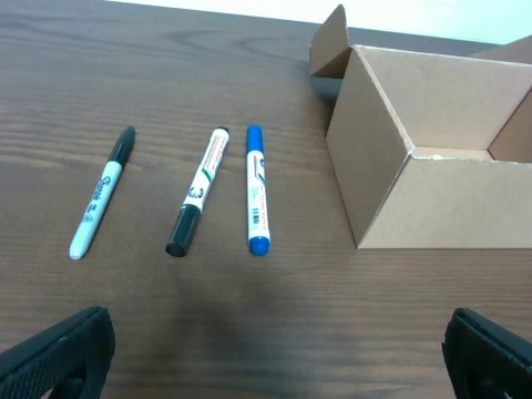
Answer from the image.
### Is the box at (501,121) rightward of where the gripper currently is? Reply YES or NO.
YES

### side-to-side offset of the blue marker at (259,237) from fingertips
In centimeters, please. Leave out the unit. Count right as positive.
-1.1

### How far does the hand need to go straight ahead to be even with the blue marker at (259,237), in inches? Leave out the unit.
5.8

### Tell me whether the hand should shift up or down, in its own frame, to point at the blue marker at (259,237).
down

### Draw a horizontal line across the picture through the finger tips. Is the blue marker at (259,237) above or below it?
above

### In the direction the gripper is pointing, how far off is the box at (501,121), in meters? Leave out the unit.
0.302

